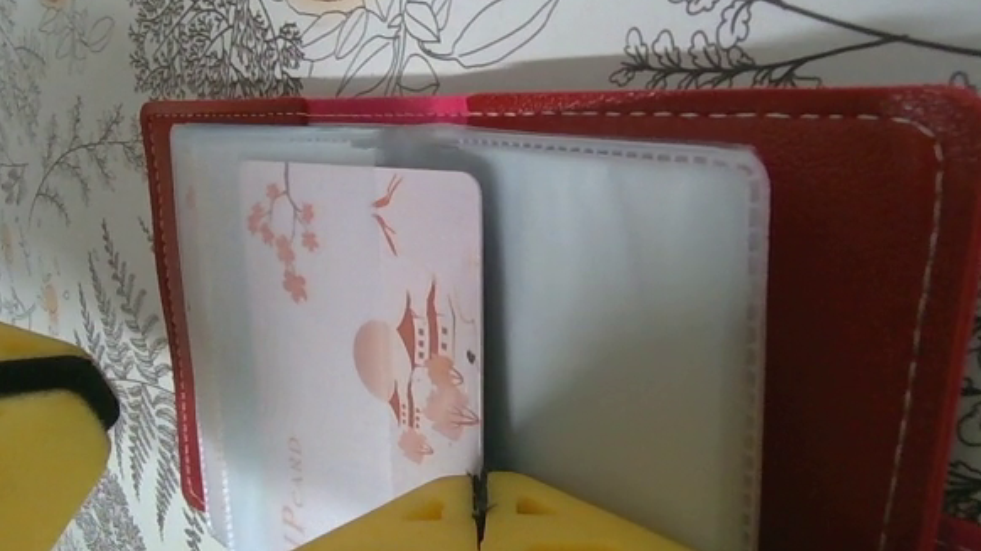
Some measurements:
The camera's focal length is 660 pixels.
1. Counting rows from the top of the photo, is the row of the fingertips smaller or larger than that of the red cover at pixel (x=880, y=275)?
larger
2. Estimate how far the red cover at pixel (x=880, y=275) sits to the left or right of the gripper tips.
right: 3.8 cm
